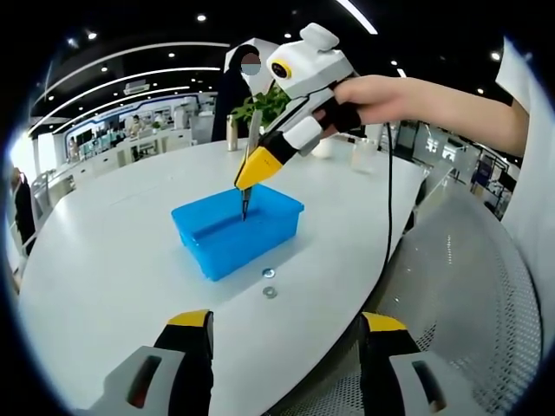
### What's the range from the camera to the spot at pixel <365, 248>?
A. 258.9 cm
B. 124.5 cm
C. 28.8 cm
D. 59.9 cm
C

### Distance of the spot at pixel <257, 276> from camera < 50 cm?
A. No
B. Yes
B

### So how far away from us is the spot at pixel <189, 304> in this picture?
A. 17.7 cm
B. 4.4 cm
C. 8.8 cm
A

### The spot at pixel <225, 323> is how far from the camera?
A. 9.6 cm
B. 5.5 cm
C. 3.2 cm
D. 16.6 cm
D

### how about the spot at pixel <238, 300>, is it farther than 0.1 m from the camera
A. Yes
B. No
A

